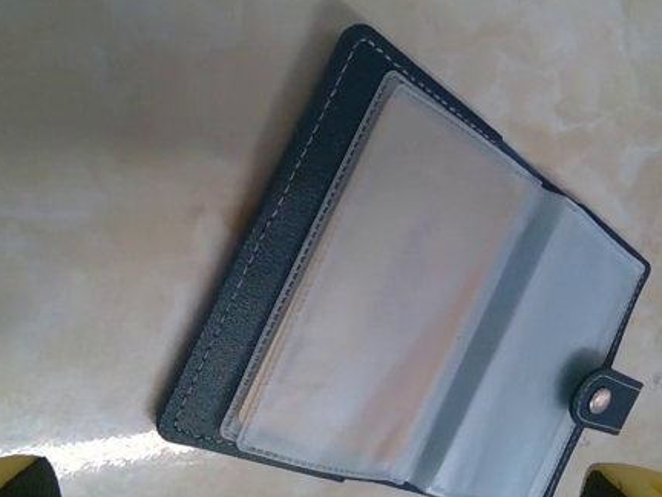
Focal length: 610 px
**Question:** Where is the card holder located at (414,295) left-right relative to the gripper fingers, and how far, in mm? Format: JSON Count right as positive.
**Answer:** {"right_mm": 26}

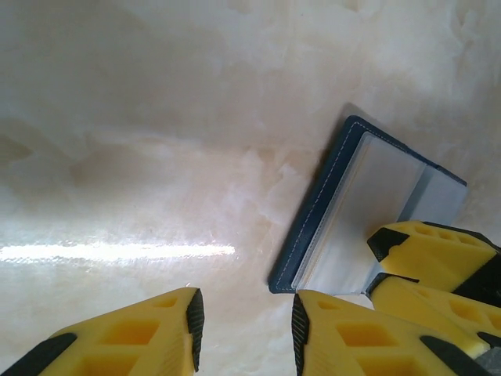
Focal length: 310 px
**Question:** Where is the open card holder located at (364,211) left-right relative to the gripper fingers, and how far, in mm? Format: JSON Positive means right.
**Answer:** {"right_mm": 67}

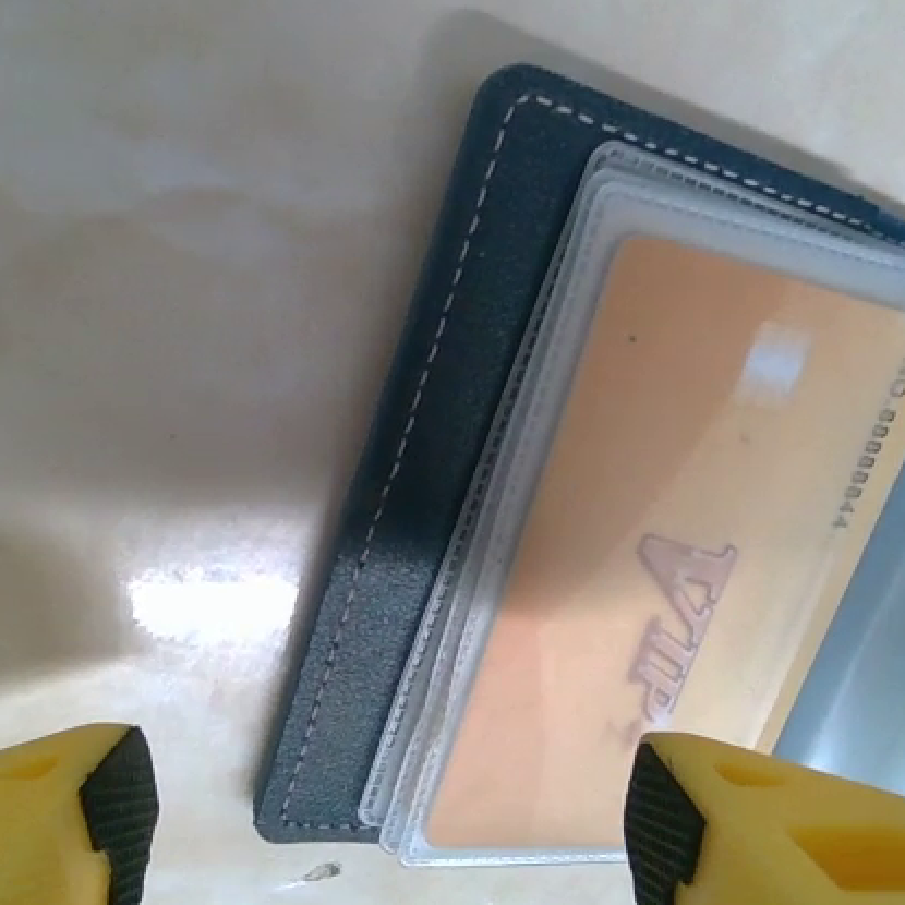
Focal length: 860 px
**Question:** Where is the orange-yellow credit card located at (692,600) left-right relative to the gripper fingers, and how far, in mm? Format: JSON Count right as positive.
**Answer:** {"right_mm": 41}

